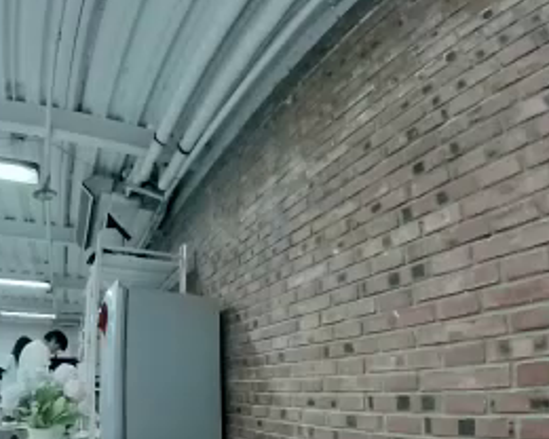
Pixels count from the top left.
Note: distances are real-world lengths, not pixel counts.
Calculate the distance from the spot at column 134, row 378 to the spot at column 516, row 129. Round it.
1.6 meters.

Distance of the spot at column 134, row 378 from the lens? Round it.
1.2 meters.

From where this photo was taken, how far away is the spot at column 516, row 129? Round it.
0.7 meters.

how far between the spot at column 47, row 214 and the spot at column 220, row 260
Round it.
2.4 meters.

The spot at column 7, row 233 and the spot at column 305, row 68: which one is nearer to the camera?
The spot at column 305, row 68.

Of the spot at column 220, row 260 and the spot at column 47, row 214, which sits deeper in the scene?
The spot at column 47, row 214.

